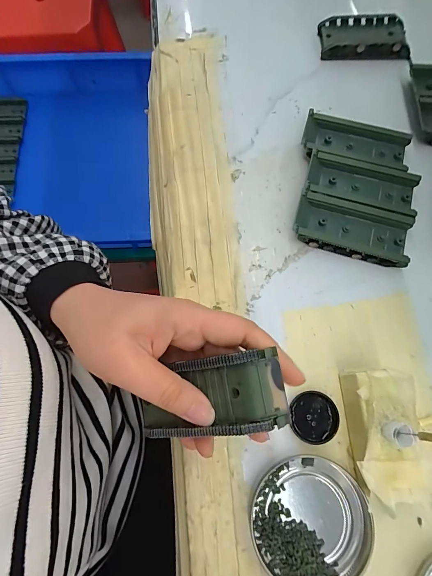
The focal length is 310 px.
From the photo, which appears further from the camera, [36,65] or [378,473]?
[36,65]

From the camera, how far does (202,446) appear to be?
19.5 cm

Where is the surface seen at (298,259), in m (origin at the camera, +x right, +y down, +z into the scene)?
(0.072, -0.025, 0.274)

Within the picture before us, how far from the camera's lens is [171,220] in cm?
27.5

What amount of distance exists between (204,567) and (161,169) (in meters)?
0.31

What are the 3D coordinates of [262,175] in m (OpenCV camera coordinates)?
(0.044, -0.107, 0.300)

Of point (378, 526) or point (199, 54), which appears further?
point (199, 54)

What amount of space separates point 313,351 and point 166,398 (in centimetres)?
13.0

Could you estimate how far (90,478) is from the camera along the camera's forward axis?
23.5 cm

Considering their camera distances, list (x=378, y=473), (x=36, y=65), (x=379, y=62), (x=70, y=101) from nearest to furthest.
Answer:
(x=378, y=473) < (x=379, y=62) < (x=36, y=65) < (x=70, y=101)

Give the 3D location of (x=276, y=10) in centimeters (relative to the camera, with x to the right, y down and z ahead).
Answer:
(10.2, -47.1, 53.5)

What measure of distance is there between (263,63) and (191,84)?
37.8 centimetres

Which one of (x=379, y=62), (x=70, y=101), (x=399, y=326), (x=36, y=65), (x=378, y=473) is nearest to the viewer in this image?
(x=378, y=473)

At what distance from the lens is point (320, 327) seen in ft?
0.84

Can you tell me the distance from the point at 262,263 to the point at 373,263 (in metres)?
0.10

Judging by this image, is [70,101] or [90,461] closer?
[90,461]

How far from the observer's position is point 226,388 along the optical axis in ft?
0.60

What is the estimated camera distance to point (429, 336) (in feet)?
0.83

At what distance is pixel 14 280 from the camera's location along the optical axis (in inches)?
8.11

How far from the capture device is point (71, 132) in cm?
69.5

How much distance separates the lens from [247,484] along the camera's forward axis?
0.730 feet

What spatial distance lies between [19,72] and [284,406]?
2.354 feet

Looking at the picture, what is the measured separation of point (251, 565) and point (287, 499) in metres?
0.05
